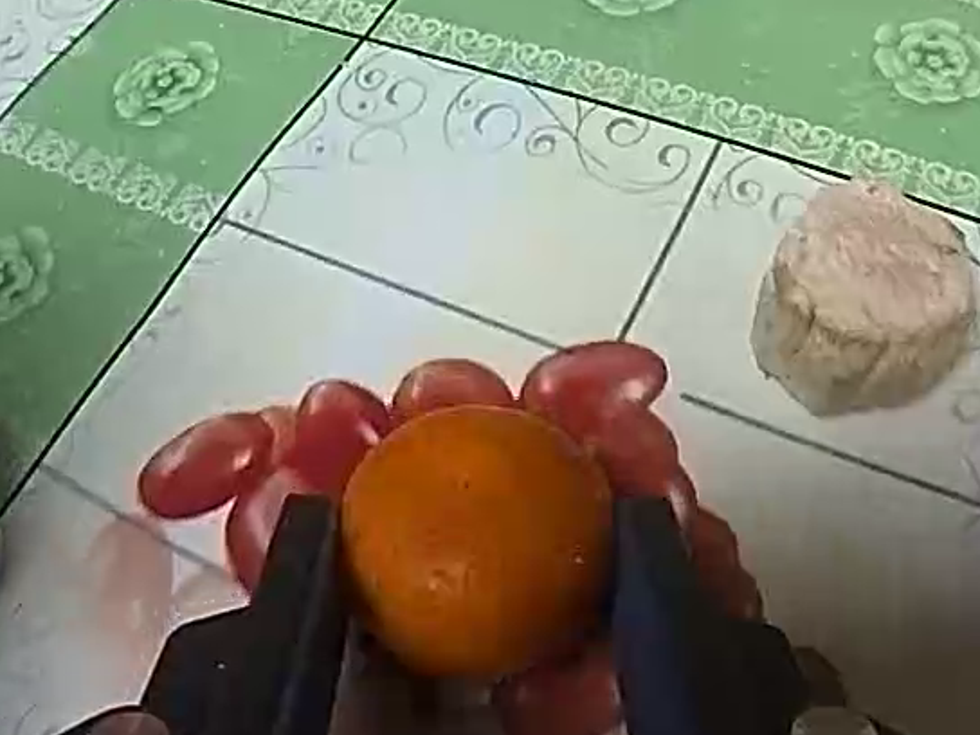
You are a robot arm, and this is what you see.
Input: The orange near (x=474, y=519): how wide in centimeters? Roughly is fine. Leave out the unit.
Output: 3
